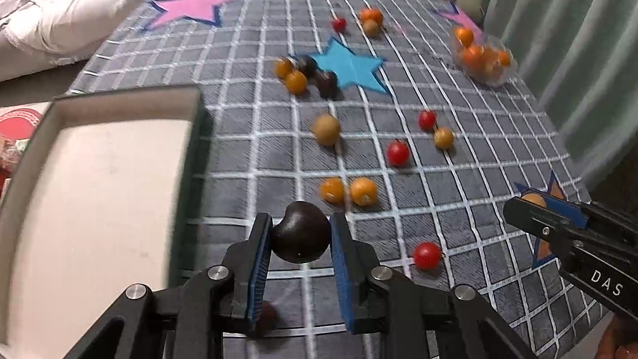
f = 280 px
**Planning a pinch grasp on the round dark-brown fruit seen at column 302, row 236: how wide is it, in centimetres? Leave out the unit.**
2.3

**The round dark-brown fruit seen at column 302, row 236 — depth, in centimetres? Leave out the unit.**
10.7

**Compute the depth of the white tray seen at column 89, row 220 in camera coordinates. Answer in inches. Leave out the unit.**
7.1

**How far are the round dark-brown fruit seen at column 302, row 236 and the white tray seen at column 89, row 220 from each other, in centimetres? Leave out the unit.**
20.1

